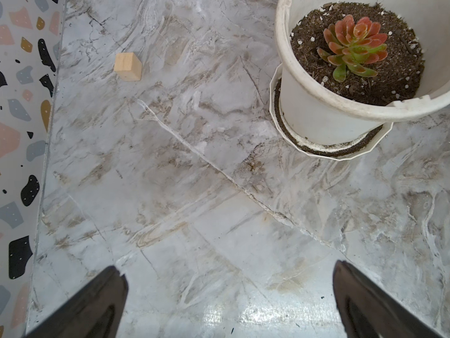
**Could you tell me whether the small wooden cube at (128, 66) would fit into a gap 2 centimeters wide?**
No.

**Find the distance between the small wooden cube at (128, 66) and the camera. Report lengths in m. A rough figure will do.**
The range from the camera to the small wooden cube at (128, 66) is 0.33 meters.

